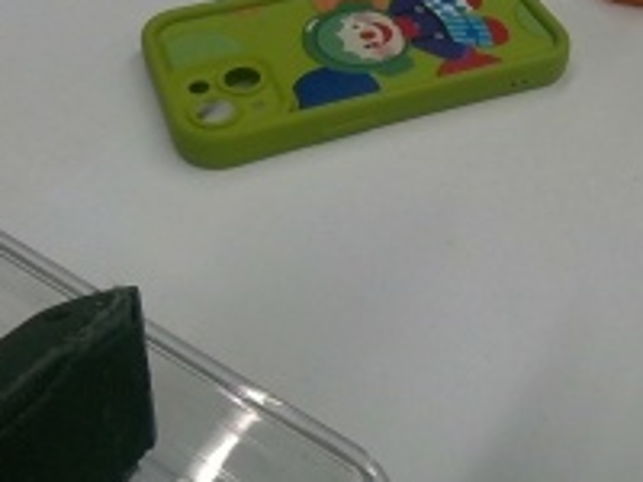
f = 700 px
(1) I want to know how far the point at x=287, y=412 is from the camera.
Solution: Approximately 0.180 m
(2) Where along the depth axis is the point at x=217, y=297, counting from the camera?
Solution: Approximately 0.203 m
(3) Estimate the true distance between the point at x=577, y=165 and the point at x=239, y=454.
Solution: Approximately 0.145 m
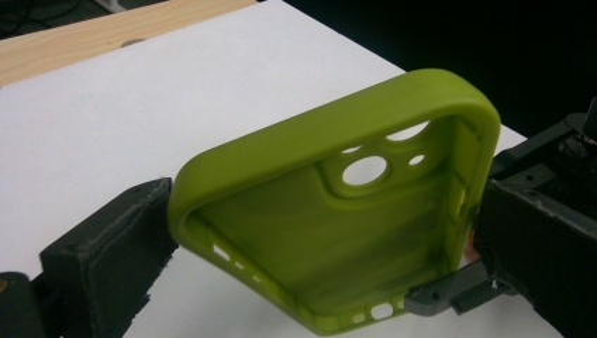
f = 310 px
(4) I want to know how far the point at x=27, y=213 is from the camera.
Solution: Approximately 0.197 m
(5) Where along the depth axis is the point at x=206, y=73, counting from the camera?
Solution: Approximately 0.332 m
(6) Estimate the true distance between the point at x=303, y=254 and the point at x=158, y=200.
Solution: Approximately 0.055 m
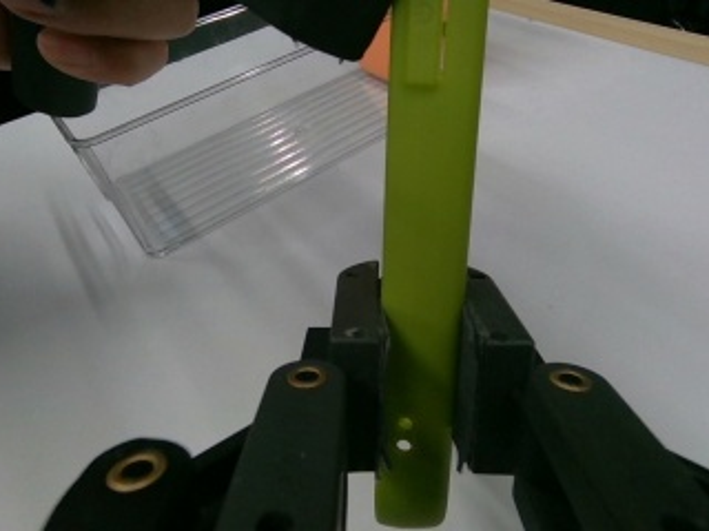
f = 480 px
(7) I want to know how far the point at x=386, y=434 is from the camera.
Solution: Approximately 0.090 m
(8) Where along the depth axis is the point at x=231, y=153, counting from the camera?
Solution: Approximately 0.324 m
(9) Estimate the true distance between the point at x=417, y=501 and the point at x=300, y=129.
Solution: Approximately 0.282 m
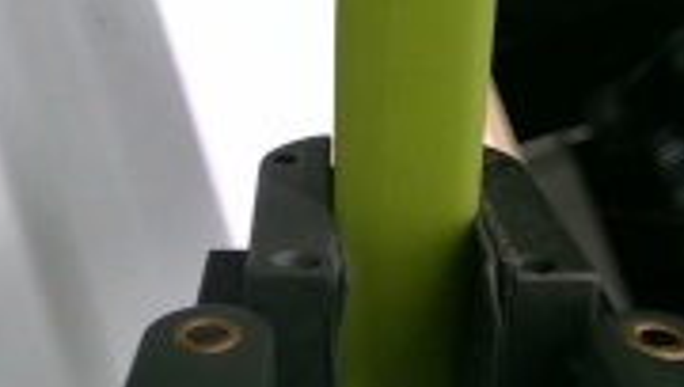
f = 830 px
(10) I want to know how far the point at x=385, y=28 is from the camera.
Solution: Approximately 0.078 m
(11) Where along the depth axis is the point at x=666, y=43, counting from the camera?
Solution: Approximately 1.031 m
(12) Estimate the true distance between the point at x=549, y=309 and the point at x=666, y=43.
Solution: Approximately 1.048 m
